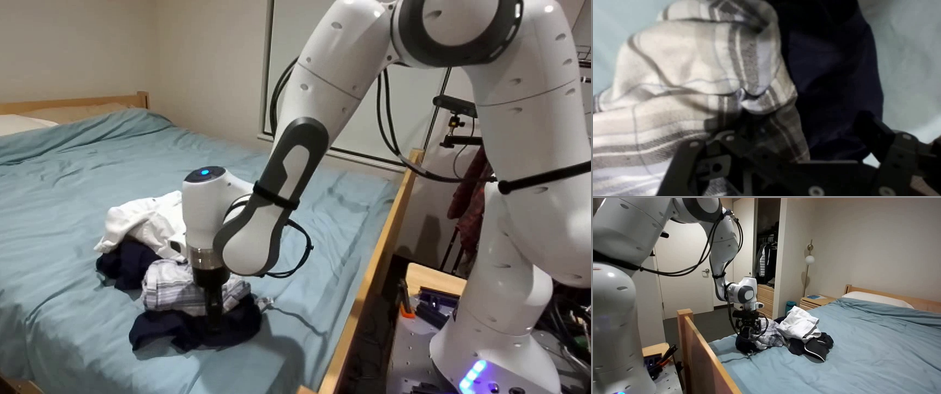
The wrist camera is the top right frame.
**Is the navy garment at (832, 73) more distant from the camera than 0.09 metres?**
yes

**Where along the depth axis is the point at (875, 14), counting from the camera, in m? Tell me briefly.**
The distance from the camera to the point at (875, 14) is 0.170 metres.

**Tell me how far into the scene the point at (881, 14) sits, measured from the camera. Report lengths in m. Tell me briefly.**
The camera is separated from the point at (881, 14) by 0.170 metres.

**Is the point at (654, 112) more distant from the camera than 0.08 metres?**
yes

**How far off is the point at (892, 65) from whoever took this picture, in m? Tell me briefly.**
The point at (892, 65) is at a depth of 0.183 metres.

